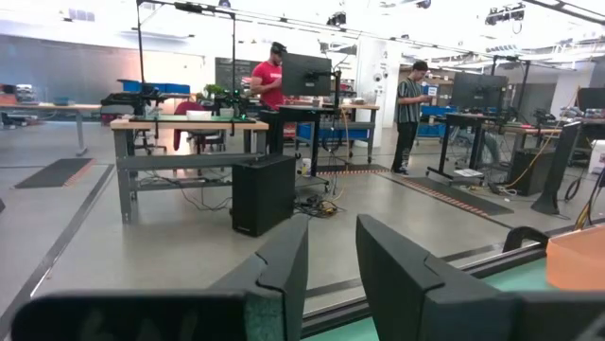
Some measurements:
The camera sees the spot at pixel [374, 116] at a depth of 15 feet.
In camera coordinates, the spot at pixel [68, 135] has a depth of 17 feet.
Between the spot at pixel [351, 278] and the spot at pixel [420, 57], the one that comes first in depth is the spot at pixel [351, 278].
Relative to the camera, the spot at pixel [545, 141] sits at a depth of 12 feet.
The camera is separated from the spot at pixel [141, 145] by 11 feet.
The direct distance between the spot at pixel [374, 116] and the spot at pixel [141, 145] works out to 10 feet.
